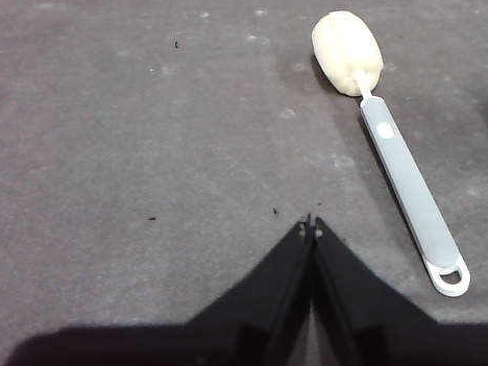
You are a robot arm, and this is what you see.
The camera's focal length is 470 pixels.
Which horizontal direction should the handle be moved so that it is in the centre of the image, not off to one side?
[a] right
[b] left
b
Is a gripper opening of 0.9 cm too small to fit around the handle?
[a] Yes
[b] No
a
